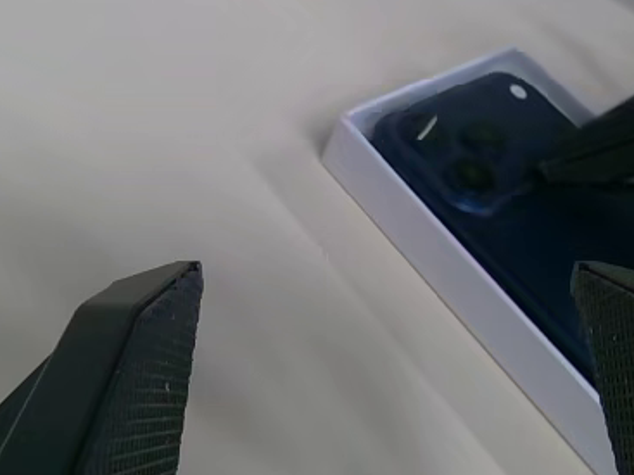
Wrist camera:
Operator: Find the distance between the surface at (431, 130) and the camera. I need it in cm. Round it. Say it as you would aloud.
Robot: twenty-one centimetres
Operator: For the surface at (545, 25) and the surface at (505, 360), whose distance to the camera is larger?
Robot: the surface at (545, 25)
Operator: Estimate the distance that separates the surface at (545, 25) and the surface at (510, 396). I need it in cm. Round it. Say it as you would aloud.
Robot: eighteen centimetres
